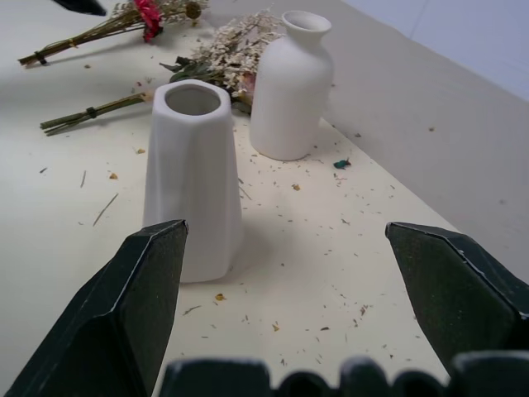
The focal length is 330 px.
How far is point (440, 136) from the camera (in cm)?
46.3
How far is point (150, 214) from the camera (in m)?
0.220
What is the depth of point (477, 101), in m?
0.557
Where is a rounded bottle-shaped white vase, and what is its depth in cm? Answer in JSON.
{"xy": [296, 69], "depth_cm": 30.0}
